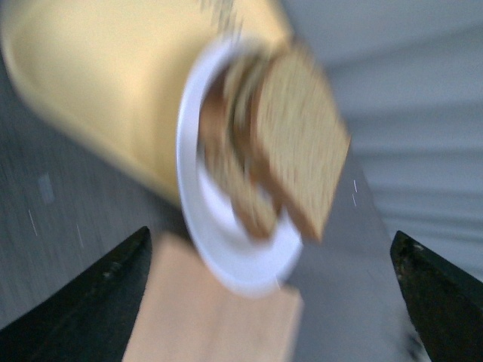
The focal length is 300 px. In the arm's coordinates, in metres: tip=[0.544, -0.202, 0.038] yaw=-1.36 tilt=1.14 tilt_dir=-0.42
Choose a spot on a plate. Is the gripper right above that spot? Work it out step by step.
Plate: pixel (250, 268)
Where the gripper would land: (82, 252)
Error right in the image ≈ 0.123 m
Error up in the image ≈ -0.004 m
Image right, in the arm's axes = (cos(yaw), sin(yaw)) = (cos(-1.36), sin(-1.36)) = (0.209, -0.978)
Image up, in the arm's axes = (-sin(yaw), cos(yaw)) = (0.978, 0.209)
Move = error right · image right + error up · image up = 0.123 · (0.209, -0.978) + (-0.004) · (0.978, 0.209) = (0.022, -0.121) m
New position = tip + move = (0.544, -0.202) + (0.022, -0.121) = (0.566, -0.323) m
Length of the move = √(0.022² + (-0.121)²) = 0.123 m
Lined up (within 0.02 m)? 0.123 ≥ 0.02, so no
